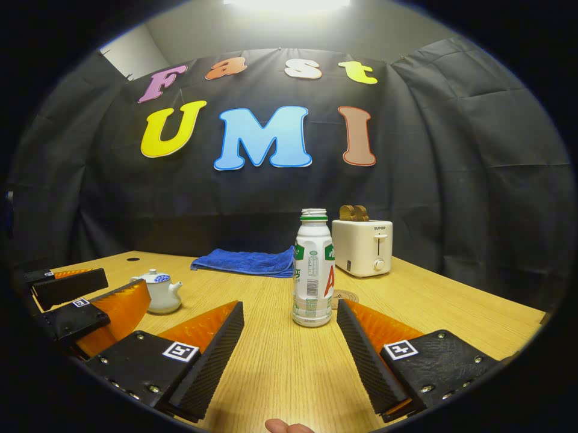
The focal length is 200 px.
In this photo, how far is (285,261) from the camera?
1.781 ft

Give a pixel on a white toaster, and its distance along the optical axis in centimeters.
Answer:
(363, 247), 43.8 centimeters

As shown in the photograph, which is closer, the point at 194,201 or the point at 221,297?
the point at 221,297

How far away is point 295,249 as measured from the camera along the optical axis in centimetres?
25.7

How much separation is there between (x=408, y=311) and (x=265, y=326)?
9.71 inches

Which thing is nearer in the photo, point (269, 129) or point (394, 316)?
point (394, 316)

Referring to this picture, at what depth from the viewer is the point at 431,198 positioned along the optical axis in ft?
1.990

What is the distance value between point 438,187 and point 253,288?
781 millimetres

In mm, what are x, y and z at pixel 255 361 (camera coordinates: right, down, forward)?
(-39, 190, 158)

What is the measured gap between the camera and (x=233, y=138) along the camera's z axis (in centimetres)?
63.0

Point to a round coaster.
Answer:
[347,296]

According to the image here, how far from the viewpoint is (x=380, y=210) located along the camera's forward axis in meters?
0.689

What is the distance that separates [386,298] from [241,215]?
0.530m

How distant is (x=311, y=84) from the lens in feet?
2.171

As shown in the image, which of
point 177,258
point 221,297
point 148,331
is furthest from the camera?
point 177,258

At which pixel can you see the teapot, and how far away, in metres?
[161, 291], 0.236 metres

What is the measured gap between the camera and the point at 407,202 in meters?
0.660

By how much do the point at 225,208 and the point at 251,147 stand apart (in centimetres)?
26.6

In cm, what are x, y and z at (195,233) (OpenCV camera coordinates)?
(-34.7, 6.8, 65.1)

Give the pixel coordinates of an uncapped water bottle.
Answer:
(312, 269)

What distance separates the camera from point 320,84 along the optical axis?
665 mm
